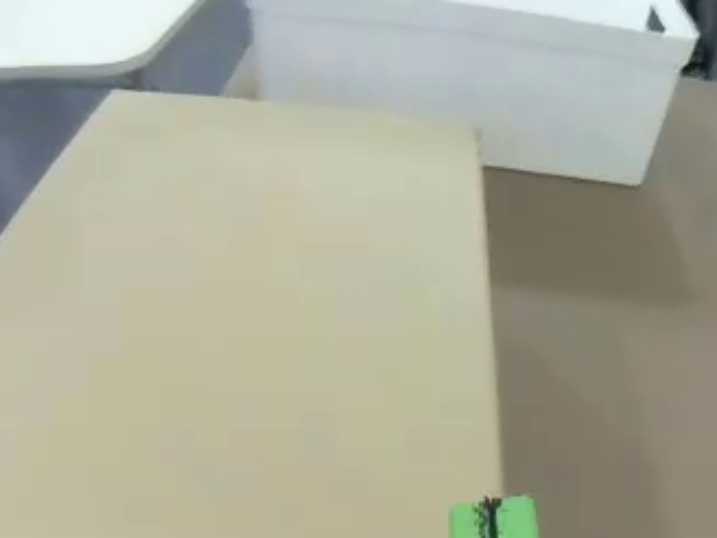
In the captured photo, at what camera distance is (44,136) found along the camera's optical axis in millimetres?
2476

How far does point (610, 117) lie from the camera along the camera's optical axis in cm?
61.0

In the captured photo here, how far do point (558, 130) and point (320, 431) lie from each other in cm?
44.4

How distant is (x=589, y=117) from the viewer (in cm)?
61.3

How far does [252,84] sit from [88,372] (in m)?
0.470

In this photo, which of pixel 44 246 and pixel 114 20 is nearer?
pixel 44 246

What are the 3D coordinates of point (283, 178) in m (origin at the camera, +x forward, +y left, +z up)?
(0.382, 0.037, 0.044)

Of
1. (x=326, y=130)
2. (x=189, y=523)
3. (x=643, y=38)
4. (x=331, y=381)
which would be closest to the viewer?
(x=189, y=523)

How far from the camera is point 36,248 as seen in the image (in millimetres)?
326

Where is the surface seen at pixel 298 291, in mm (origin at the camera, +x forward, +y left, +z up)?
(315, 24, -9)

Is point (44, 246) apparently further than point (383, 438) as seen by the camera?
Yes

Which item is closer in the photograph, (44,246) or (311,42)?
(44,246)

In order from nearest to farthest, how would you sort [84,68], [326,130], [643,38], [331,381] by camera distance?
[331,381] < [326,130] < [643,38] < [84,68]

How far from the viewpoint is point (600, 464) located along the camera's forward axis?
15.81 inches

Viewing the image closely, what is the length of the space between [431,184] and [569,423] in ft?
0.516

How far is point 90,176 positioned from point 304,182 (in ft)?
0.348

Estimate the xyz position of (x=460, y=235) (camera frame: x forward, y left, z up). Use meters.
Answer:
(0.353, -0.045, 0.016)

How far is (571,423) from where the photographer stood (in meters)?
0.426

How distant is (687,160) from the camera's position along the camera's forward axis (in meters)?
0.695

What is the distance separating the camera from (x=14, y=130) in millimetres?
2512

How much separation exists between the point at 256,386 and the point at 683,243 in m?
0.429

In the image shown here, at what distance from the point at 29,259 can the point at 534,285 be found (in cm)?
33.2

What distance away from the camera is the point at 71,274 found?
31.3cm
